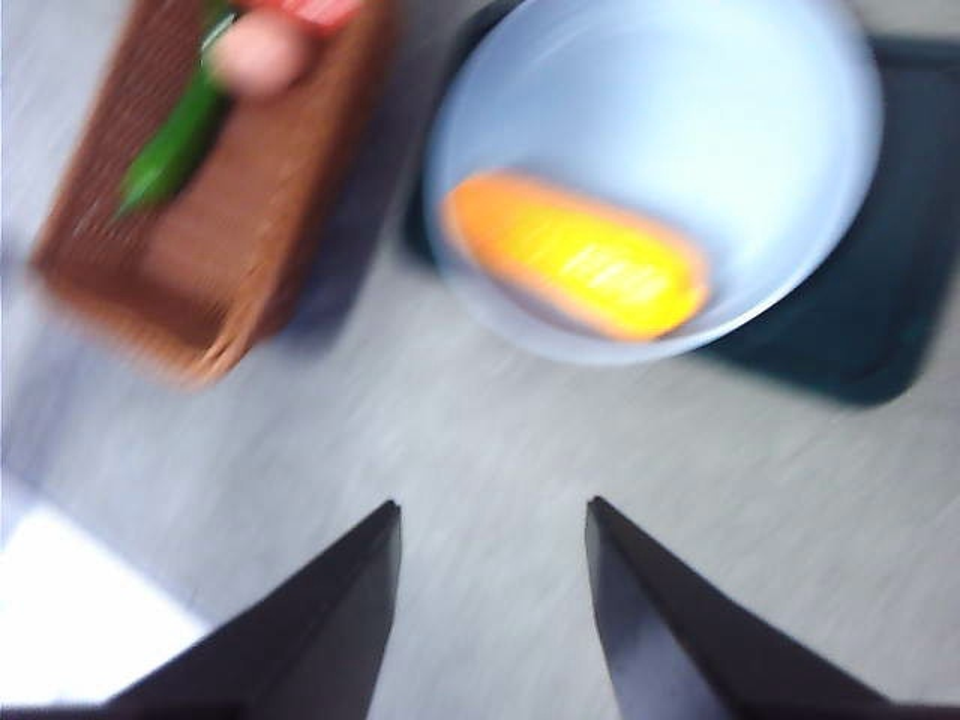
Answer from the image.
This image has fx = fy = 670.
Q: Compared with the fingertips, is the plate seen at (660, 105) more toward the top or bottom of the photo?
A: Top
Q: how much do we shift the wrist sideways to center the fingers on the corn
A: 0.037 m right
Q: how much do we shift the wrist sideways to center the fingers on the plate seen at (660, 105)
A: 0.083 m right
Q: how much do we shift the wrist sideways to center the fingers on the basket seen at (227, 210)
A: 0.176 m left
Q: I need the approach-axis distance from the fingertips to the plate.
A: Roughly 0.254 m
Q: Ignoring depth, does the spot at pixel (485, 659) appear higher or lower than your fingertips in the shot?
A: Lower
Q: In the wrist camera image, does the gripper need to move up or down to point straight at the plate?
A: Up
